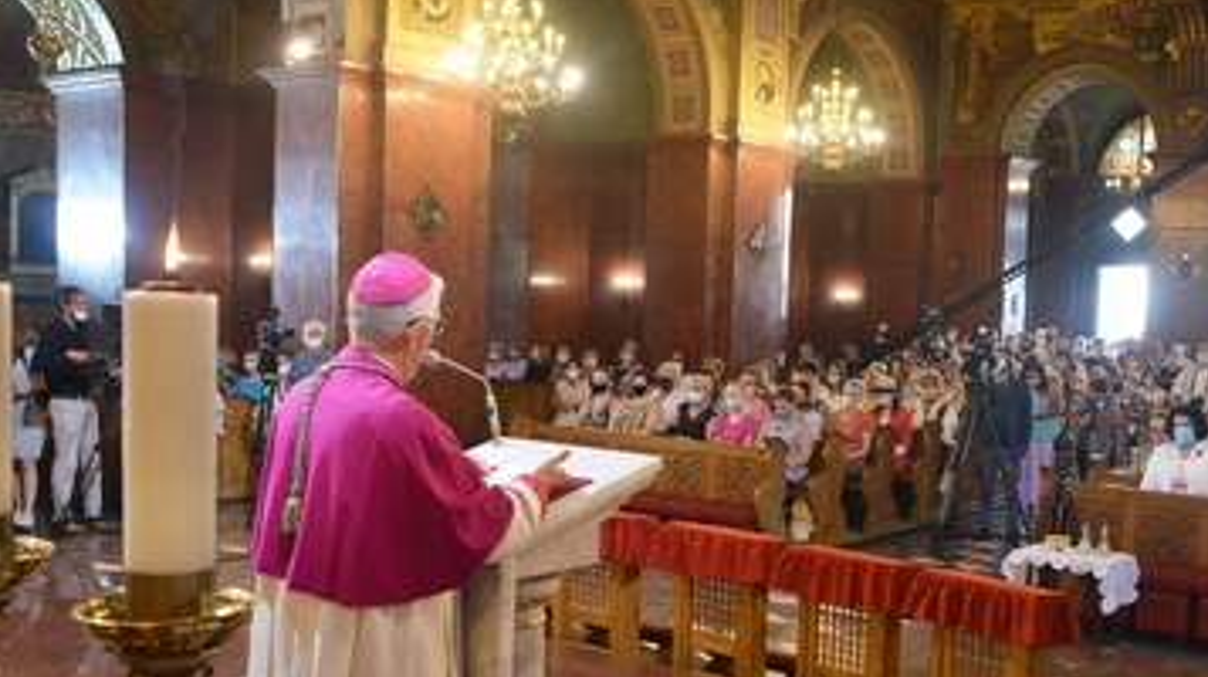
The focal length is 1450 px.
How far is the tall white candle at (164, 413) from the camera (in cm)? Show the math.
Endpoints: (166, 289), (166, 576)
True span ≈ 28.3 cm
Apparent span = 576 - 289 = 287 px
Depth = focal length × true span / apparent span = 1450 × 28.3 / 287 = 143.0 cm
